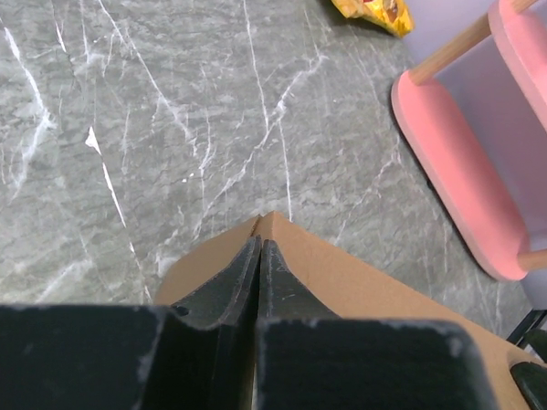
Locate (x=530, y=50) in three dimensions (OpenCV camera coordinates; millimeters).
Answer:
(325, -196, 446)

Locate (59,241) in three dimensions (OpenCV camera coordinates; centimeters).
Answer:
(-17.4, 3.0, 28.9)

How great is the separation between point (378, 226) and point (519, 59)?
0.853ft

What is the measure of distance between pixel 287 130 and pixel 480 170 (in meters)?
0.386

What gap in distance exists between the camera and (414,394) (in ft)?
0.095

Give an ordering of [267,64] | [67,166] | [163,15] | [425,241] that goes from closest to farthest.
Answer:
[67,166] → [163,15] → [267,64] → [425,241]

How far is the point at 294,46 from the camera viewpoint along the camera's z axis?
517 mm

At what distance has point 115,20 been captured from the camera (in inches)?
14.97

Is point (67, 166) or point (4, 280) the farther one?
point (67, 166)

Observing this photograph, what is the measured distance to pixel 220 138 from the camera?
15.77 inches

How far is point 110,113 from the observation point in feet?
1.131

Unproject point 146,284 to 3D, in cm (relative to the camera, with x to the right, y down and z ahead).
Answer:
(-11.1, 6.9, 31.2)

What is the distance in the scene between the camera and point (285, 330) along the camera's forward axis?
0.108ft

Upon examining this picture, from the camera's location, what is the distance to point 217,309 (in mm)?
78

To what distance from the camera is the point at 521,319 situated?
0.595 meters

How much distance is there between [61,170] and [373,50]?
53.6cm

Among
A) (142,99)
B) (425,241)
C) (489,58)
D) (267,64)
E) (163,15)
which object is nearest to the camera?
(142,99)

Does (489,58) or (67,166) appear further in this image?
(489,58)

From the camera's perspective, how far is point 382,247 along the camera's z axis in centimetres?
47.6

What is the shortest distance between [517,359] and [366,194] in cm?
28.5

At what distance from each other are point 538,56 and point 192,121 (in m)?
0.447

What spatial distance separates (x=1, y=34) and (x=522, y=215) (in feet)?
2.584
